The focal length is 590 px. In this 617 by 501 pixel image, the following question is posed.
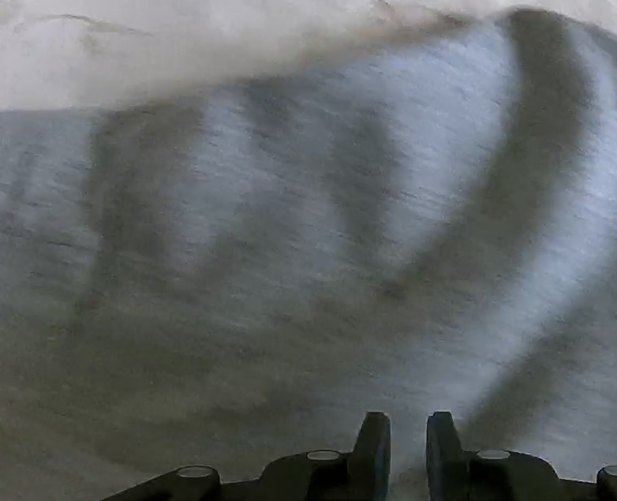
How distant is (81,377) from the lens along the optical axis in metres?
0.20

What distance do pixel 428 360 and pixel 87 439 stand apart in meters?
0.12

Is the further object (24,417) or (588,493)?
(24,417)

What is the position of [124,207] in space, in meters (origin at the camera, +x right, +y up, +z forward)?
(-0.071, 0.017, 0.219)

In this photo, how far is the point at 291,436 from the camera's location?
0.18m

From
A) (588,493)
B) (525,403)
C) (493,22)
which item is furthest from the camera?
(493,22)

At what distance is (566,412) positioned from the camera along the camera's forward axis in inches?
6.91

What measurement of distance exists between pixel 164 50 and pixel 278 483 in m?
0.24

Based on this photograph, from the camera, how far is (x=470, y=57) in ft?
0.74

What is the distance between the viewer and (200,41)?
27.2 cm

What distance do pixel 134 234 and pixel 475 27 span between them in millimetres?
163

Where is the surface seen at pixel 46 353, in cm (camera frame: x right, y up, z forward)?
(-9.7, -3.5, 19.9)

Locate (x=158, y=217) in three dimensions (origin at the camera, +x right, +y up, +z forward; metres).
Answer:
(-0.056, 0.013, 0.216)

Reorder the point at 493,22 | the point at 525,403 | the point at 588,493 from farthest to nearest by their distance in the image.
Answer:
the point at 493,22 > the point at 525,403 > the point at 588,493

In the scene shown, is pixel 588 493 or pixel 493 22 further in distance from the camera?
pixel 493 22

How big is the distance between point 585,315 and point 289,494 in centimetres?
14.6

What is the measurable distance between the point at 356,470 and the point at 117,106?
21.4 cm

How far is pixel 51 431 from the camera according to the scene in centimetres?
18.5

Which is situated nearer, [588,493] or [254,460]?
[588,493]

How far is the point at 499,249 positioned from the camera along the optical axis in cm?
19.8

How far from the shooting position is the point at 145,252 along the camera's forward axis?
212 millimetres

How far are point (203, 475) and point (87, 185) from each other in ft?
0.54

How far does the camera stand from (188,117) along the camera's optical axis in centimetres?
22.4
